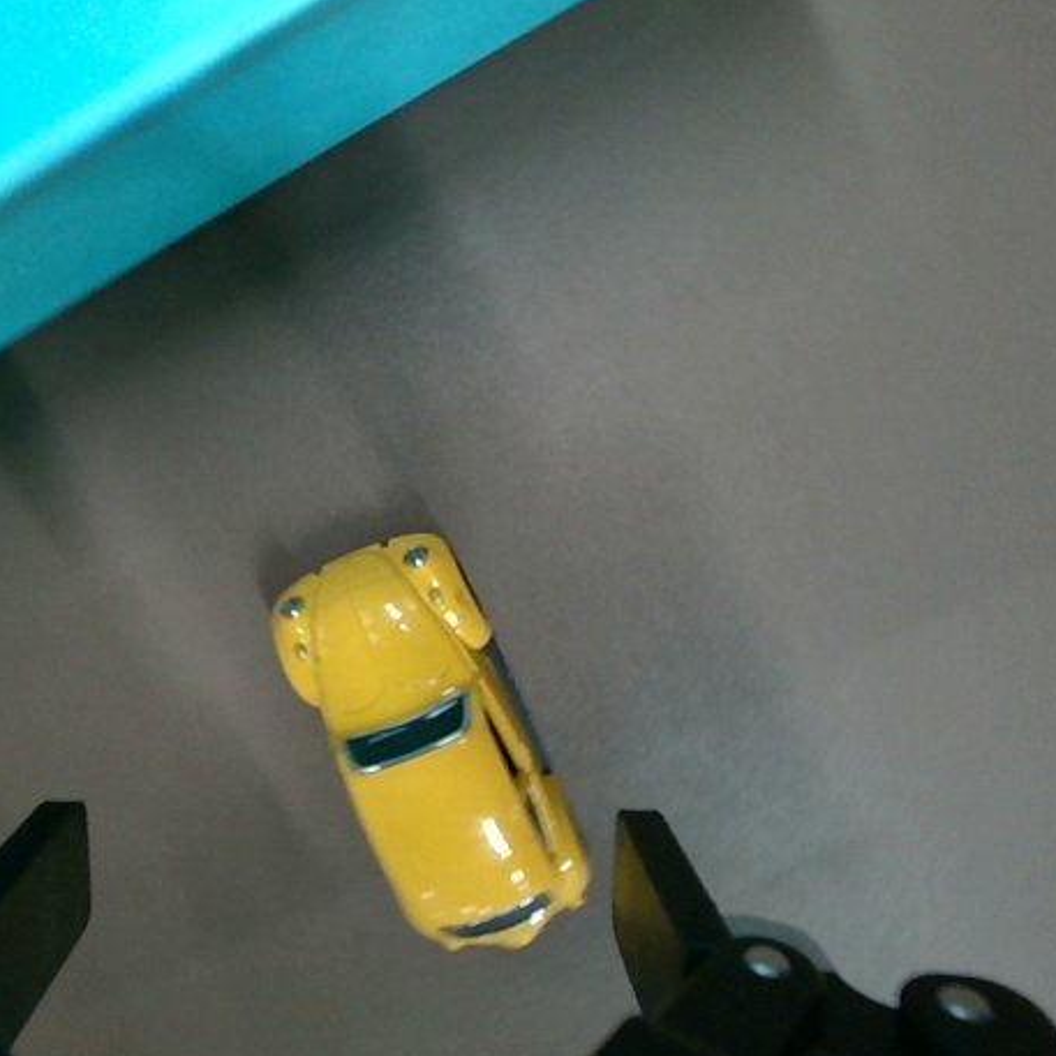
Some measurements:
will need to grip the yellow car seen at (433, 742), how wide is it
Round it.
approximately 4 centimetres
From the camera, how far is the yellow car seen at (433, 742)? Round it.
approximately 19 centimetres
